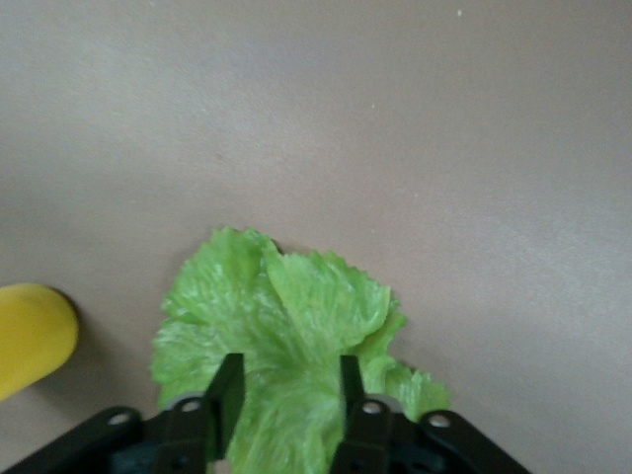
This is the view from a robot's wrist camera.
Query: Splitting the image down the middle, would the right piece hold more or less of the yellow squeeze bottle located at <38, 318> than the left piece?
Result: Less
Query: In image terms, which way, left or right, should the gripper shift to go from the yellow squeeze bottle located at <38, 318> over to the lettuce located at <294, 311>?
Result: Right
